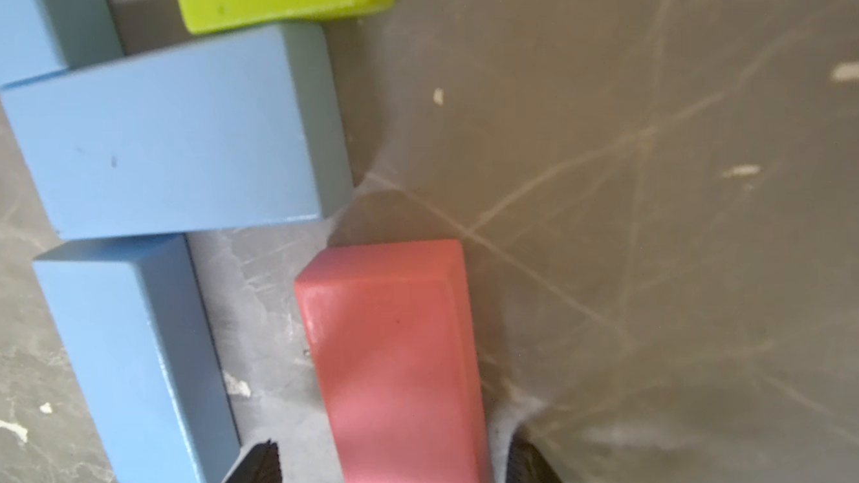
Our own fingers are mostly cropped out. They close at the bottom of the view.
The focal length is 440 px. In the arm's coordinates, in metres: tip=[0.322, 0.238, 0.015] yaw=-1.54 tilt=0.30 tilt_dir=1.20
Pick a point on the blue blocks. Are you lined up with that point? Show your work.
Blue blocks: pixel (166, 138)
Going straight down, the gripper lands at: (386, 468)
Error right in the picture ≈ -0.038 m
Error up in the picture ≈ 0.066 m
Picture right, in the arm's axes = (cos(yaw), sin(yaw)) = (cos(-1.54), sin(-1.54)) = (0.031, -1.000)
Picture up, in the arm's axes = (-sin(yaw), cos(yaw)) = (1.000, 0.031)
Move = error right × picture right + error up × picture up = -0.038 × (0.031, -1.000) + 0.066 × (1.000, 0.031) = (0.065, 0.040) m
Target = tip + move = (0.322, 0.238) + (0.065, 0.040) = (0.387, 0.278) m
Distance to move = √(0.065² + 0.040²) = 0.076 m
Lined up (within 0.02 m)? 0.076 ≥ 0.02, so no
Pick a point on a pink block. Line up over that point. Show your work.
Pink block: pixel (391, 366)
Going straight down, the gripper lands at: (386, 468)
Error right in the picture ≈ 0.003 m
Error up in the picture ≈ 0.031 m
Picture right, in the arm's axes = (cos(yaw), sin(yaw)) = (cos(-1.54), sin(-1.54)) = (0.031, -1.000)
Picture up, in the arm's axes = (-sin(yaw), cos(yaw)) = (1.000, 0.031)
Move = error right × picture right + error up × picture up = 0.003 × (0.031, -1.000) + 0.031 × (1.000, 0.031) = (0.031, -0.002) m
Target = tip + move = (0.322, 0.238) + (0.031, -0.002) = (0.353, 0.236) m
Distance to move = √(0.031² + (-0.002)²) = 0.031 m
Lined up to begin with (within 0.02 m)? 0.031 ≥ 0.02, so no
